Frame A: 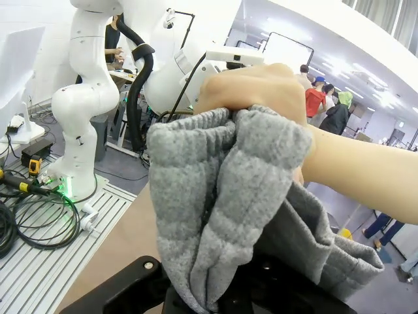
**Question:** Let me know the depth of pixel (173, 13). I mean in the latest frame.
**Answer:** About 2.16 metres

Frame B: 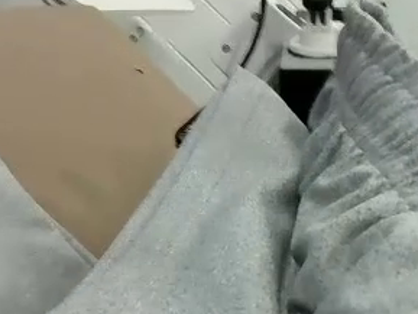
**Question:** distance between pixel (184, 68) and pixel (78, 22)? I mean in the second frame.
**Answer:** About 1.08 metres

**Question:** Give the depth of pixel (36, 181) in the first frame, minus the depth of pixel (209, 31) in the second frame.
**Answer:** -1.06 metres

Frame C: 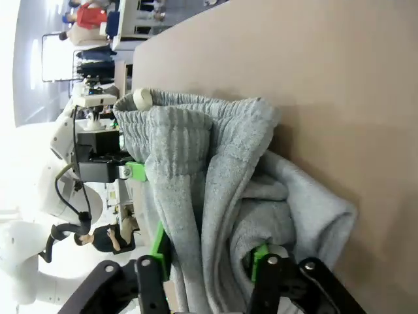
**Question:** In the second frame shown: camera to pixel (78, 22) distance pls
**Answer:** About 0.67 metres

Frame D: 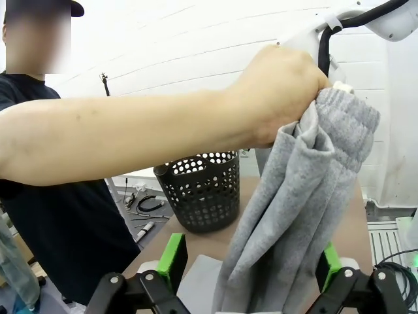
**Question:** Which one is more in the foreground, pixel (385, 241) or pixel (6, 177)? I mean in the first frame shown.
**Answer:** Pixel (6, 177)

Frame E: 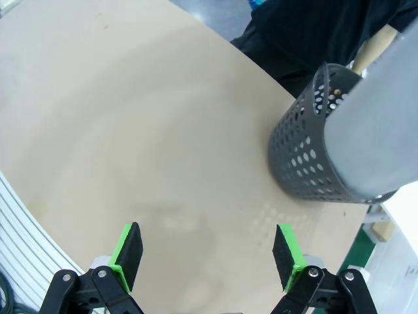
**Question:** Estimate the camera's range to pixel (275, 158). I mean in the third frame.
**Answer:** About 0.13 metres

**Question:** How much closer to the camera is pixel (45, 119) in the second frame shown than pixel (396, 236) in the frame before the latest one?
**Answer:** 0.10 metres

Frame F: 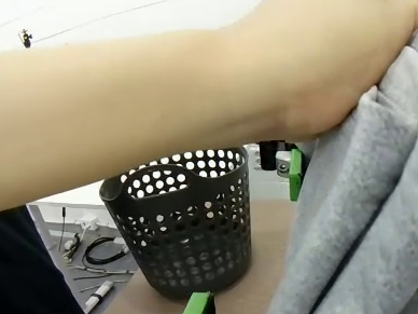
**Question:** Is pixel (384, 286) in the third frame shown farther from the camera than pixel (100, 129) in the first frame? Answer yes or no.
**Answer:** No

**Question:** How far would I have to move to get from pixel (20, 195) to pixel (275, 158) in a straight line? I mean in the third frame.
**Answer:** About 4.25 metres

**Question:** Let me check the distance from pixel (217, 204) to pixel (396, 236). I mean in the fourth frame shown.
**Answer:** About 0.62 metres

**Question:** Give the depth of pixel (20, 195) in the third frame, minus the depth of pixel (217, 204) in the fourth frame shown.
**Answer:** 2.37 metres

